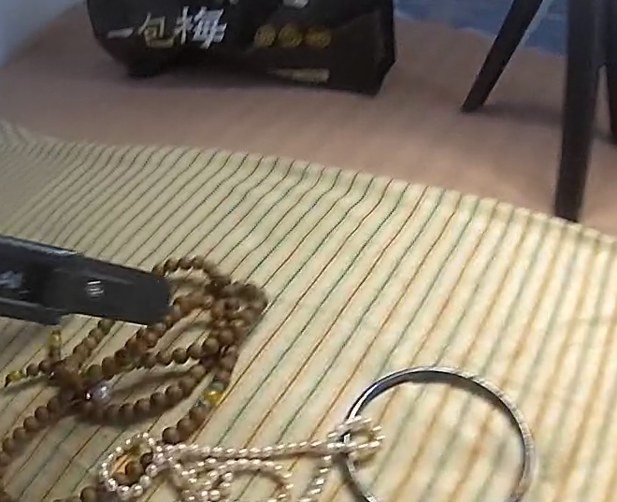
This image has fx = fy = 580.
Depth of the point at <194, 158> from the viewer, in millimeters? ~346 millimeters
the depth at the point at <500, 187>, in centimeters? ~32.2 centimeters
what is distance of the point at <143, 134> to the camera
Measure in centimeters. ~38.4 centimeters
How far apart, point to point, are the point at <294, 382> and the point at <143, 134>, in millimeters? ~237 millimeters
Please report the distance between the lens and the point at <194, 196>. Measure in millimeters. ~319 millimeters
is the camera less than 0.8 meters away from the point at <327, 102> yes
